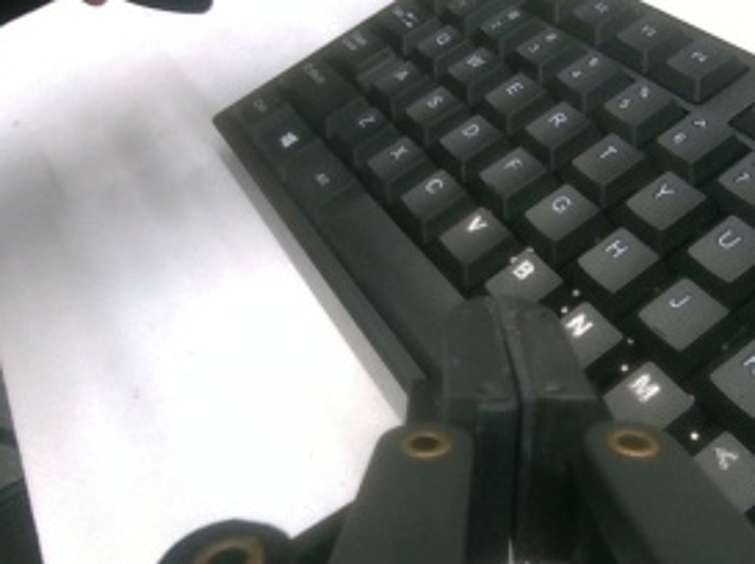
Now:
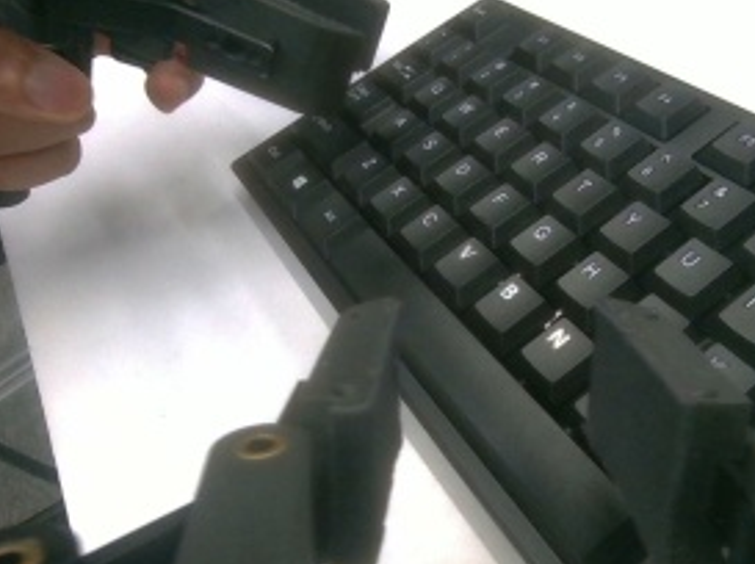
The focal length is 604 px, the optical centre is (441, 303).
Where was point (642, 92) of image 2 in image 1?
[673, 49]
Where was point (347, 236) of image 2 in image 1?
[341, 202]
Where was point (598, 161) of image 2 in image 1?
[624, 125]
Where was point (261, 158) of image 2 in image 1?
[246, 113]
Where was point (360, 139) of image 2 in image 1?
[356, 94]
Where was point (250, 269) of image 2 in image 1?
[232, 237]
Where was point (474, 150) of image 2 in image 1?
[483, 109]
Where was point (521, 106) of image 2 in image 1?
[536, 61]
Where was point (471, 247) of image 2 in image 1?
[480, 218]
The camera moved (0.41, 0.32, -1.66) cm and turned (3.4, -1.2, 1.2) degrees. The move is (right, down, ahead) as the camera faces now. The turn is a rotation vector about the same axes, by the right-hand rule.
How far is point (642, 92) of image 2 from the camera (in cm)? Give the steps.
Same point in image 1: (673, 49)
Lens distortion: small
Corrected for the turn = (673, 49) rotated by (-3.4, 1.2, -1.2) degrees = (677, 84)
Disparity in x = 677 - 642 = 35 px
Pixels from centre = 677 - 441 = 236 px
Depth = (focal length · move right - pixels from centre · move ahead) / disparity = (604 · 0.41 - 236 · (-1.66)) / 35 = (247.64 - (-391.76)) / 35 = 639.4 / 35 = 18.3 cm
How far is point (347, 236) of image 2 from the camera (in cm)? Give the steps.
Same point in image 1: (341, 202)
Lens distortion: small
Corrected for the turn = (341, 202) rotated by (-3.4, 1.2, -1.2) degrees = (353, 241)
Disparity in x = 353 - 347 = 6 px, too small to triangulate
Depth by eye ≈ 18.5 cm
